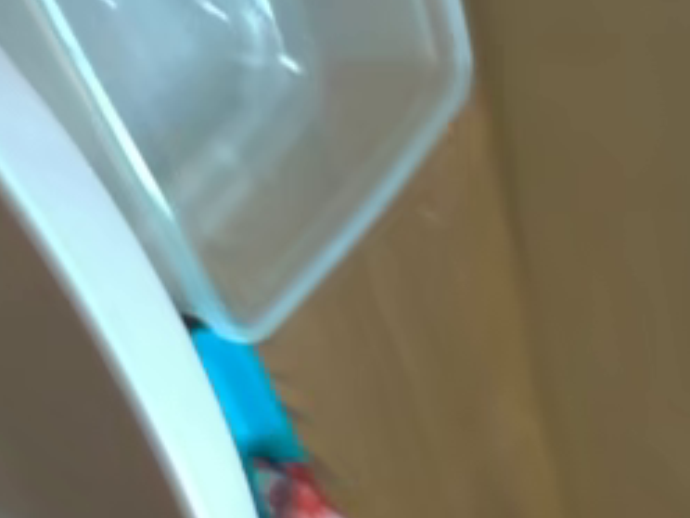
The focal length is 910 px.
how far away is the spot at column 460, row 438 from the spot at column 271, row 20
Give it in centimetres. Around 37.3 centimetres.
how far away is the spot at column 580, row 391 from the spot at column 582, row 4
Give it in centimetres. Around 34.7 centimetres.
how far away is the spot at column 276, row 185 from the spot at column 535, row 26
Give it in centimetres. Around 21.8 centimetres.
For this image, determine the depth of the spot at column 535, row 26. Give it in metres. Its depth is about 0.589 metres.
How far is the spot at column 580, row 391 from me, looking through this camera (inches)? That's 30.7 inches.
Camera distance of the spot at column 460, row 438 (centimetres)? It's 69.8 centimetres away.
